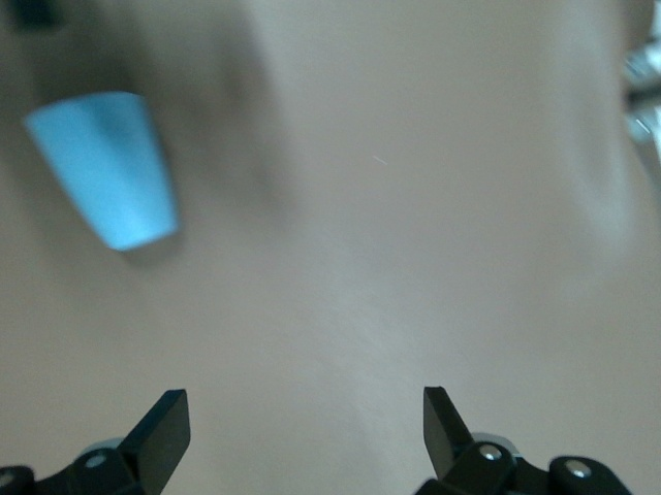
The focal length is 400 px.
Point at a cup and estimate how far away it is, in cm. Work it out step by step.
Position in the image: (104, 170)
Edge pixels: (79, 96), (135, 249)
Span in pixels = sqrt((135 - 79)**2 + (249 - 96)**2) = 163 px
Physical span ~ 11.1 cm
Depth = focal length * physical span / span in pixels = 400 * 11.1 / 163 = 27.2 cm
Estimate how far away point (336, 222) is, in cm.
36.9
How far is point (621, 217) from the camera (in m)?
0.409
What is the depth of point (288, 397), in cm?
38.6
